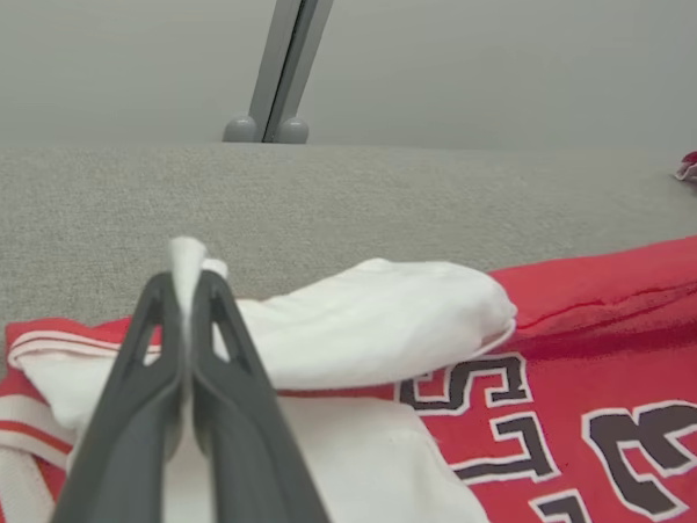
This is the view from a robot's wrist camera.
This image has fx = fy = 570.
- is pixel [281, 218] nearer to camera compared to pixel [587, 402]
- no
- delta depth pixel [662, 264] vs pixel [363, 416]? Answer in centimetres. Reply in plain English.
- Depth difference is 8.8 centimetres.
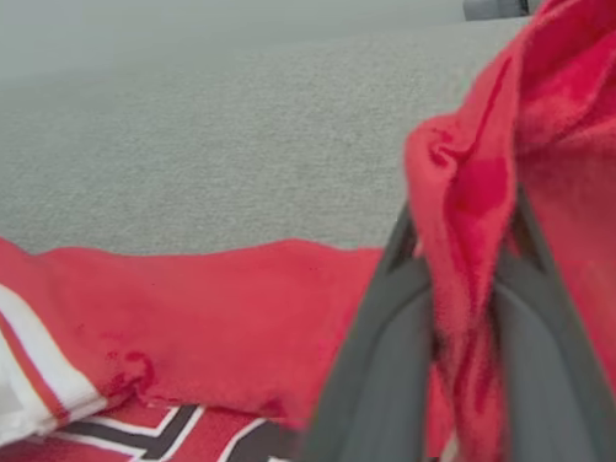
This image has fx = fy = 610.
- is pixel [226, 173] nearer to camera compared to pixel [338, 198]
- no
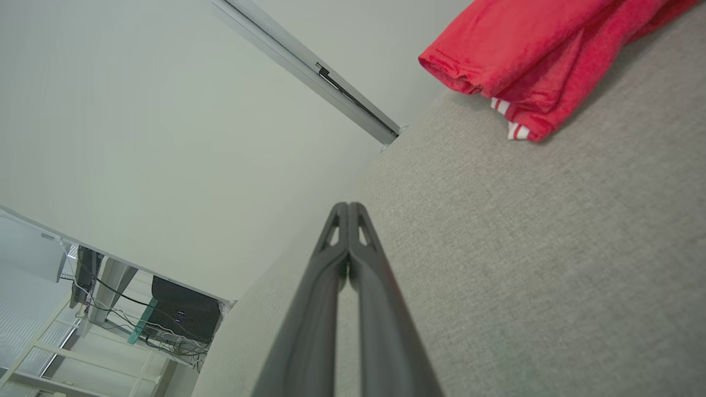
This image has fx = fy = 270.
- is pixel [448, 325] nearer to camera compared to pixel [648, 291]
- no
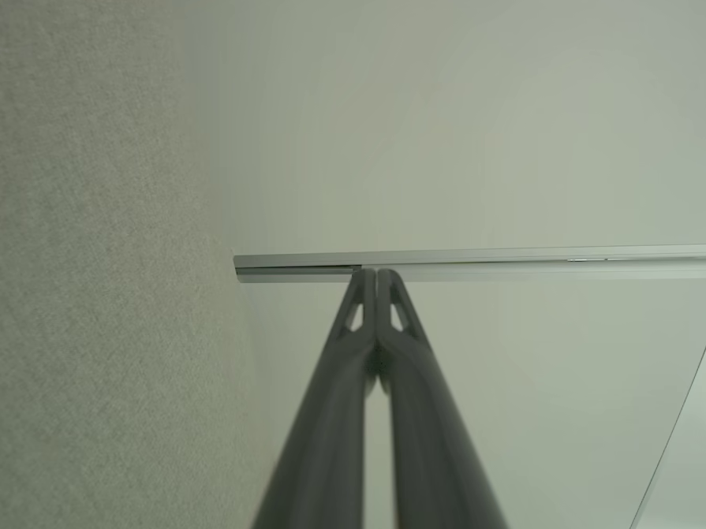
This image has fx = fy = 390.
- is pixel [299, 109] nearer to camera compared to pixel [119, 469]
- no
